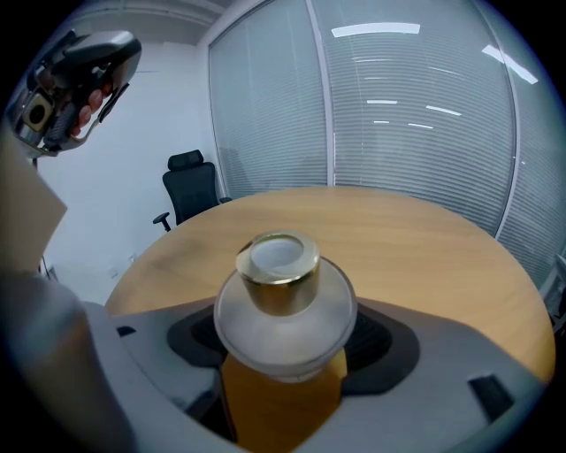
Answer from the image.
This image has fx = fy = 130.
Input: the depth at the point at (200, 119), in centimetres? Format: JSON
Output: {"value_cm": 103.0}
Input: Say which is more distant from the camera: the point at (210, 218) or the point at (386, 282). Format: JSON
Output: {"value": "point at (210, 218)"}
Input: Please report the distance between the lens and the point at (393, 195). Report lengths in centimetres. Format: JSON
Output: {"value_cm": 47.9}
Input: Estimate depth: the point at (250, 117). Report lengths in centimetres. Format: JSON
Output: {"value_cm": 79.6}
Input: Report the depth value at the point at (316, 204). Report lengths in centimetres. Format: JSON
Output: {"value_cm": 41.2}
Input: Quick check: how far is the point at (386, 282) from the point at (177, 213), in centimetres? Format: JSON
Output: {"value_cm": 152.8}
